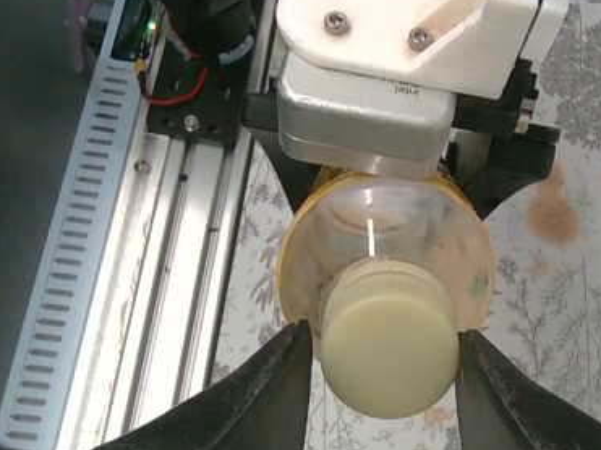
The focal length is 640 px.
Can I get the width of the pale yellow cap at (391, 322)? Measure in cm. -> 2.9cm
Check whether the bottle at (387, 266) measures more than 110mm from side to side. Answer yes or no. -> No
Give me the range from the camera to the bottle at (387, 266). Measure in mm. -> 146mm
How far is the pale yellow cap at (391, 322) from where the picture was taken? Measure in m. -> 0.135m
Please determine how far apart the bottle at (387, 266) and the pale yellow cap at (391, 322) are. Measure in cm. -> 1.6cm
